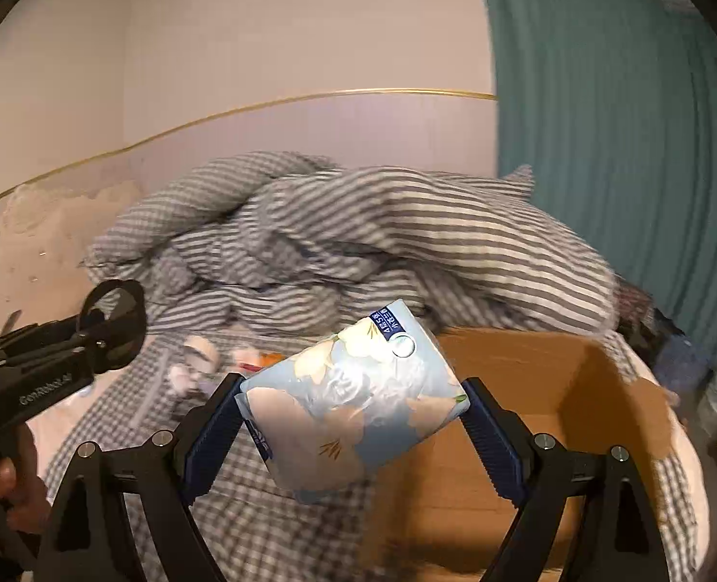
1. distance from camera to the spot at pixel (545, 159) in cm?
116.2
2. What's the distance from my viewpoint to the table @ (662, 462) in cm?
Table not found
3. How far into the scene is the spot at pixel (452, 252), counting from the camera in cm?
38.5
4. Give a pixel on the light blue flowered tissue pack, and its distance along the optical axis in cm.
(355, 398), 9.9 centimetres
